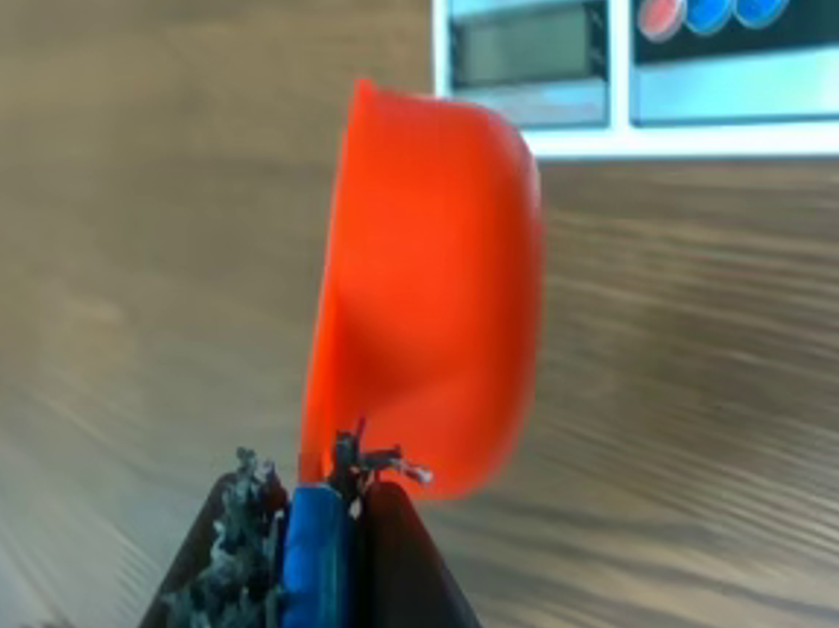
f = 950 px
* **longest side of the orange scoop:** 2 in
